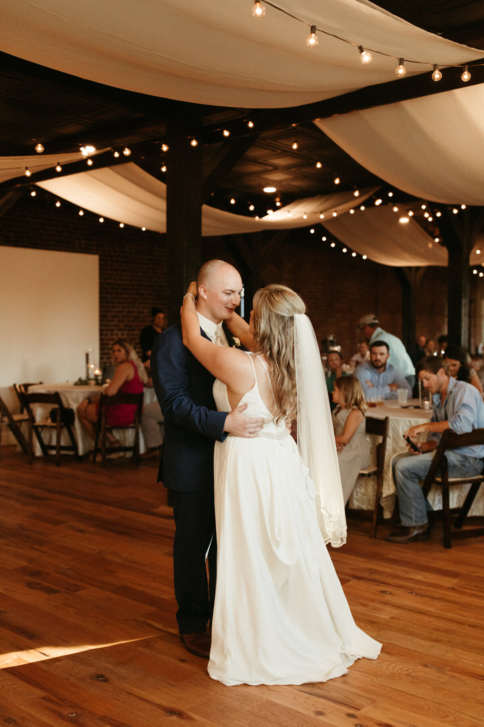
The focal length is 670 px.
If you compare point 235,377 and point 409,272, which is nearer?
point 235,377

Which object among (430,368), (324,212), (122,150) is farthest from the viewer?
(324,212)

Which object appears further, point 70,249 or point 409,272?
point 409,272

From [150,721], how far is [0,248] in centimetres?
755

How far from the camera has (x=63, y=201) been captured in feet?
30.2

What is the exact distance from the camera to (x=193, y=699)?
2457 millimetres

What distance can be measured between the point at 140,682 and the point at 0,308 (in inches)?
275

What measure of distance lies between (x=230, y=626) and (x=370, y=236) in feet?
26.6

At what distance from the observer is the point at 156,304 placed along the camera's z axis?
36.2 ft

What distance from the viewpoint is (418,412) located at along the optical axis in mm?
4973

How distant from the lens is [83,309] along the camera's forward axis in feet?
32.0

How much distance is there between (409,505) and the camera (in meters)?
4.43

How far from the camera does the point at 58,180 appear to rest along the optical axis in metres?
7.02

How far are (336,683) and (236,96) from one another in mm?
3315

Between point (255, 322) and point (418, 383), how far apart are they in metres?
4.35

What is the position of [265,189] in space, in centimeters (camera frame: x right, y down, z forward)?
(32, -233, 894)

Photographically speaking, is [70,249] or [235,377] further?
[70,249]

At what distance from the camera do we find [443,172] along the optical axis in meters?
5.06

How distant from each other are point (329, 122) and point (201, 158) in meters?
1.09

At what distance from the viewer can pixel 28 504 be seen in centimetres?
543

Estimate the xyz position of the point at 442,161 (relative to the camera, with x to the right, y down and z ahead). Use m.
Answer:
(1.46, -1.46, 4.85)

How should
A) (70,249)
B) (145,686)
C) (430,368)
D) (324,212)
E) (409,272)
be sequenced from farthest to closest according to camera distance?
1. (409,272)
2. (70,249)
3. (324,212)
4. (430,368)
5. (145,686)

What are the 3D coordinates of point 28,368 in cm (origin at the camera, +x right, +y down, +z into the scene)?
(-290, 7, 907)
